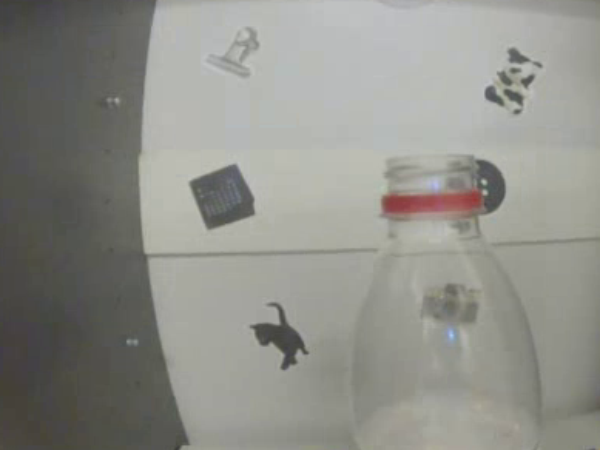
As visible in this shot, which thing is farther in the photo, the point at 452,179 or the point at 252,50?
the point at 252,50

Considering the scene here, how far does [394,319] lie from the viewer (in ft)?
0.473

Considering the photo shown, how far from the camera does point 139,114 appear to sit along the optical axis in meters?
0.339

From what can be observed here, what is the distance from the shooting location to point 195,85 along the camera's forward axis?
0.340 m

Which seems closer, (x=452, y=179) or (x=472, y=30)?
(x=452, y=179)

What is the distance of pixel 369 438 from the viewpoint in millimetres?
146

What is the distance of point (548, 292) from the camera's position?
12.84 inches

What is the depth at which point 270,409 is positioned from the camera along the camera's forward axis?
13.93 inches

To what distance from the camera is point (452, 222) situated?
142 mm

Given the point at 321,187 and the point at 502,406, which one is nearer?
the point at 502,406

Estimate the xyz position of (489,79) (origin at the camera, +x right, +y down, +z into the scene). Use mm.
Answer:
(130, -120, 319)

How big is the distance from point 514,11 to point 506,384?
31.6 cm

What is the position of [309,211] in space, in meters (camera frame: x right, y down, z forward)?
(0.006, -0.010, 0.337)

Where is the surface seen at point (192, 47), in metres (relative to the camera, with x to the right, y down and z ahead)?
(-0.088, -0.144, 0.339)

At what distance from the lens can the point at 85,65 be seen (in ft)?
0.826

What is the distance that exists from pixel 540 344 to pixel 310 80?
280mm

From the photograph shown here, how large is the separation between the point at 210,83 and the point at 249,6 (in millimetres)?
71

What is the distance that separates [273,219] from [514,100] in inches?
7.69

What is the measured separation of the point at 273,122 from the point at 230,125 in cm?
3.1

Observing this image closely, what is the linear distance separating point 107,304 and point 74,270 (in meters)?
0.043

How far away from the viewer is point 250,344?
0.349m
